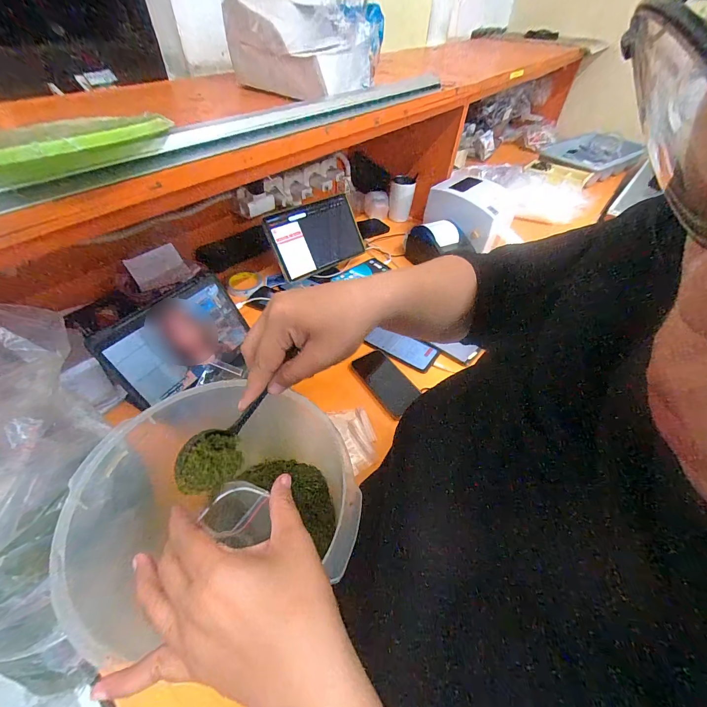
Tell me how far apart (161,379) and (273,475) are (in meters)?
0.310

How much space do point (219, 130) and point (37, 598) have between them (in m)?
0.519

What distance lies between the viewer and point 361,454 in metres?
0.572

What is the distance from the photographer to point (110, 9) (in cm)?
73.8

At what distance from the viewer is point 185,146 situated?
38.9 cm

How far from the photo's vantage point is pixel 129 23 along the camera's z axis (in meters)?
0.756

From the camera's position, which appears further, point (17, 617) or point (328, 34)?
point (328, 34)

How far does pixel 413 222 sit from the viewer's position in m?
1.160

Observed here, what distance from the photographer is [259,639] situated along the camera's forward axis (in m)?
0.181

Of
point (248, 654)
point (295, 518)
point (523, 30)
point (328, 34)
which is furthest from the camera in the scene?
point (523, 30)

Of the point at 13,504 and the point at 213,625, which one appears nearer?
the point at 213,625

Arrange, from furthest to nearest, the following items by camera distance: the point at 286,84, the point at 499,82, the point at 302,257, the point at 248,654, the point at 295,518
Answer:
the point at 499,82 → the point at 302,257 → the point at 286,84 → the point at 295,518 → the point at 248,654

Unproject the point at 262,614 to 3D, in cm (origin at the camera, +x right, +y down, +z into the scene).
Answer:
(-5.1, 14.5, 18.5)

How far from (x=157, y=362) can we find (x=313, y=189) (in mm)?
732

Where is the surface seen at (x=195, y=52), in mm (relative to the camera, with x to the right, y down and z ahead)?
(-455, -867, 960)

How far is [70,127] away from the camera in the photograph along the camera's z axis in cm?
39.6

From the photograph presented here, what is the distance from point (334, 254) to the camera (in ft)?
2.922

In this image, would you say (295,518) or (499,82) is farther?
(499,82)

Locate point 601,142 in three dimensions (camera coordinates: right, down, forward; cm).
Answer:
(113.8, -96.8, 152.8)

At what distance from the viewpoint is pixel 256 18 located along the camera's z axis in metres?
0.544

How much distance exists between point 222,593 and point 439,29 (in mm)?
2160

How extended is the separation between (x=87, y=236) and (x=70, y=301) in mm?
144

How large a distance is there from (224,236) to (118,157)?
0.619m
